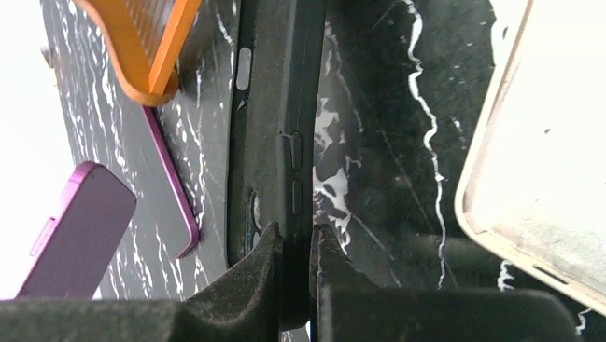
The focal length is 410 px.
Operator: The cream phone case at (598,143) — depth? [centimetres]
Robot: 11.5
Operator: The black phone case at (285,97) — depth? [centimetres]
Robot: 12.1
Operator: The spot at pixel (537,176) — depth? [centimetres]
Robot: 12.9
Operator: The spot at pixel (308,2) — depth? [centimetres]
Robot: 11.7
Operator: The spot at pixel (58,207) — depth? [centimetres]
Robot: 20.3
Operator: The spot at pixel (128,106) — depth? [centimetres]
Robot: 42.4
